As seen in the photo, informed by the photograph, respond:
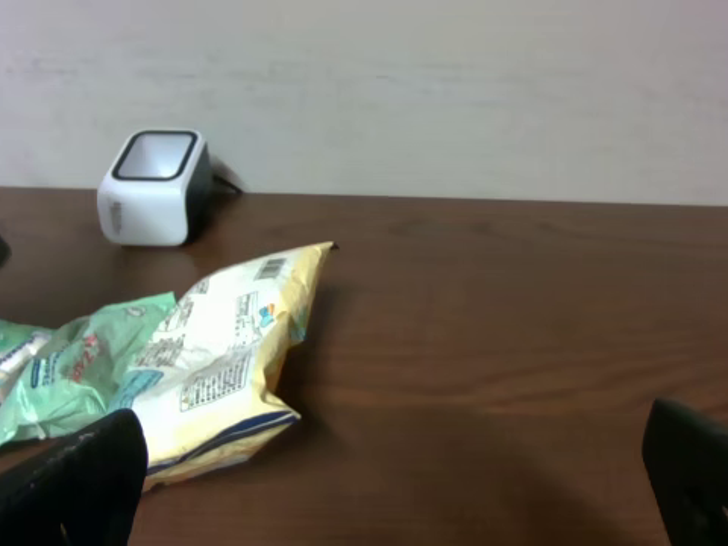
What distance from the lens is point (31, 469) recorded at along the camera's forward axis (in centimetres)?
7.1

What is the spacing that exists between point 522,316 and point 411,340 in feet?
0.324

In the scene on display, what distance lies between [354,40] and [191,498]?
1.493 ft

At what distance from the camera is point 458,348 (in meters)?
0.369

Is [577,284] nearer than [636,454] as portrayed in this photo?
No

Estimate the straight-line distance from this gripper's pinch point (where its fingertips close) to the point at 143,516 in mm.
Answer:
222

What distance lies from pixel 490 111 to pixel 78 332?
454 mm

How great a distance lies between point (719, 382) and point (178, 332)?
0.375 m

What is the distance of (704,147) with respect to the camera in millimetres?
548

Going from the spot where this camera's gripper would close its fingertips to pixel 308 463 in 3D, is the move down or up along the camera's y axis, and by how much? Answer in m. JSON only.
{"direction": "down", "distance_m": 0.075}

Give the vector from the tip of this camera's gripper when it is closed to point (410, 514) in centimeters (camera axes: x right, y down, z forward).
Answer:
(2.1, 9.2, 16.1)

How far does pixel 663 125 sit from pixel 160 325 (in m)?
0.556

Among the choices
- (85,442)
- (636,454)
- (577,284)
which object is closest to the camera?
(85,442)

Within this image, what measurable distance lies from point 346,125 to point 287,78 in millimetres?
82

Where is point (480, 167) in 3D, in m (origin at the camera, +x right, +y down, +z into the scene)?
(0.139, -0.126, 0.581)

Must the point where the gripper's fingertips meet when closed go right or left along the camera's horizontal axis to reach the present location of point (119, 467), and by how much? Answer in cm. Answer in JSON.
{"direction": "left", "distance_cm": 4.7}

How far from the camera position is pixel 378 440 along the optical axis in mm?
298

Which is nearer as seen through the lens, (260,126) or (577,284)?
(577,284)

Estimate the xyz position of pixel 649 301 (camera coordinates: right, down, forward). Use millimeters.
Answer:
(249, 24, 417)

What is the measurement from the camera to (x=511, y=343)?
0.372 m

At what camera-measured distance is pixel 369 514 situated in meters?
0.257

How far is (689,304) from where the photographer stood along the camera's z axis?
1.359 ft

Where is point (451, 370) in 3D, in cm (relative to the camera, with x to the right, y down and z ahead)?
(6.2, 7.0, 34.8)

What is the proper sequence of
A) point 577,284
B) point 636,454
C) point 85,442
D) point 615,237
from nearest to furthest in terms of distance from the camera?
1. point 85,442
2. point 636,454
3. point 577,284
4. point 615,237

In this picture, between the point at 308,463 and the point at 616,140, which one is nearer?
the point at 308,463

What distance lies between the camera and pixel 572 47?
50.7 cm

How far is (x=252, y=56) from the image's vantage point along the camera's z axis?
1.763 feet
